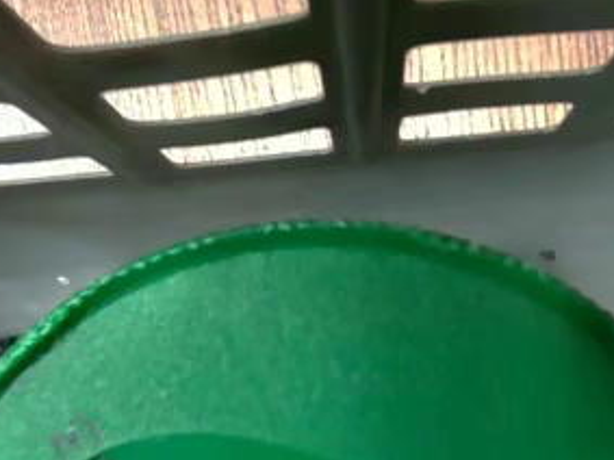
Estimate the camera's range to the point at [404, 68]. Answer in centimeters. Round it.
8cm

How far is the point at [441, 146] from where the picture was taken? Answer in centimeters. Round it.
12cm

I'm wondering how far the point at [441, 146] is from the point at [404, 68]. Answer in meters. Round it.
0.03m

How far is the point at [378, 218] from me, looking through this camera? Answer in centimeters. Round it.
13cm

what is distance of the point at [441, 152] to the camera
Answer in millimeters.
119mm

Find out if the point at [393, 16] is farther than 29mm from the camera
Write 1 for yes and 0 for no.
1

